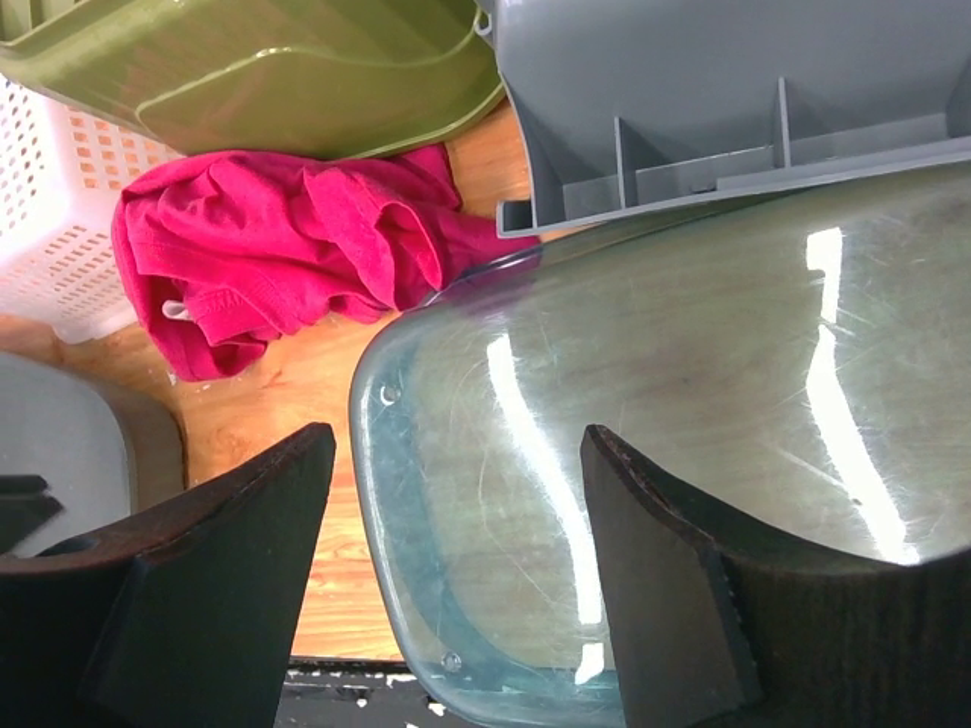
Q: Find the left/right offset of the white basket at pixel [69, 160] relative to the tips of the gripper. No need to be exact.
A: Left 10in.
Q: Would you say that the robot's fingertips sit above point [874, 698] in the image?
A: Yep.
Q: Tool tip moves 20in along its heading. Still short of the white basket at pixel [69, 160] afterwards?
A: Nope.
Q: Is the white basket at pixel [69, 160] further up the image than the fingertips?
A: Yep.
